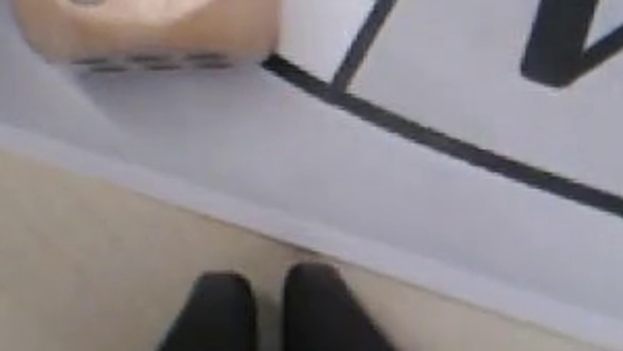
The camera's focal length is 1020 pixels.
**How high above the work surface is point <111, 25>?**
It's 1.1 in up.

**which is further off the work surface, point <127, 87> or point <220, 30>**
Point <220, 30> is higher.

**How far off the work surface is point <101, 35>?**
It's 1.1 in up.

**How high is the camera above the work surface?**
It's 5.2 in up.

